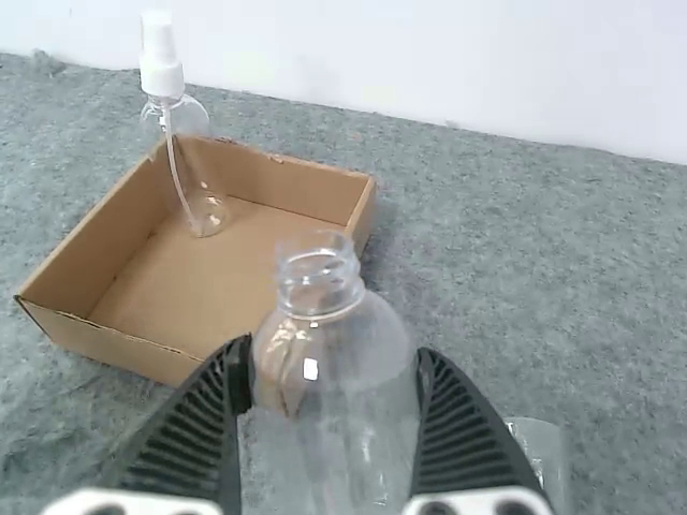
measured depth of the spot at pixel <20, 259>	39.3 centimeters
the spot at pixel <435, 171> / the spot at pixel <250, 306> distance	23.5 centimeters
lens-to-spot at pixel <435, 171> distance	48.7 centimeters
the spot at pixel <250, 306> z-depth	37.0 centimeters
